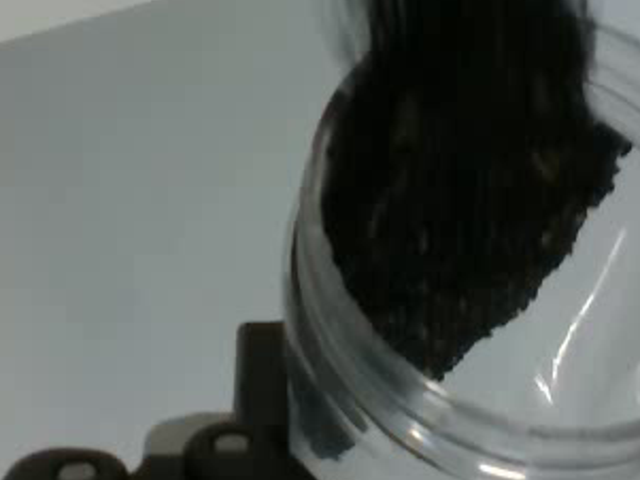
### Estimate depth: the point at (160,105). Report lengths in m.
Roughly 1.080 m

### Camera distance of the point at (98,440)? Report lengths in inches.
Roughly 43.0 in

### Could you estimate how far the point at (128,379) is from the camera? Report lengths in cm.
Roughly 109.0 cm

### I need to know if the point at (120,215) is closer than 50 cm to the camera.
No

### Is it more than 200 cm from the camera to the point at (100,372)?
No

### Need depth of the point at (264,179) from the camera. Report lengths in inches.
Roughly 42.5 in

